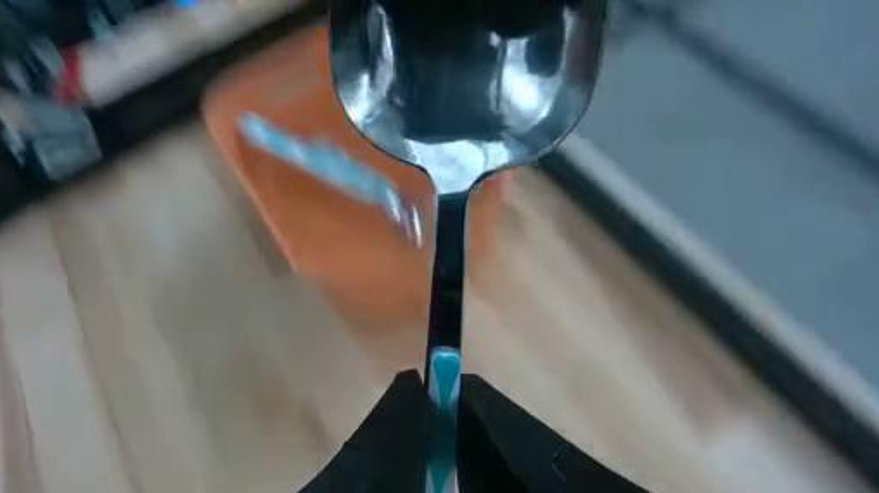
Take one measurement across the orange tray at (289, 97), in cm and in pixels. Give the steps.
Real span ~ 22.1 cm
Opposite edges: (249, 61), (417, 309)
Span in pixels = sqrt((417 - 249)**2 + (309 - 61)**2) = 300 px
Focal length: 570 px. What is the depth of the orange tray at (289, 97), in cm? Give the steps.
Depth = focal length * real span / span in pixels = 570 * 22.1 / 300 = 42.0 cm
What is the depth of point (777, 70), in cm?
149.4
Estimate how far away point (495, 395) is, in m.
0.095
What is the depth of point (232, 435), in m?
0.358
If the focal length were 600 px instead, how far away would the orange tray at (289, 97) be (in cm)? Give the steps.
Depth = focal length * real span / span in pixels = 600 * 22.1 / 300 = 44.2 cm
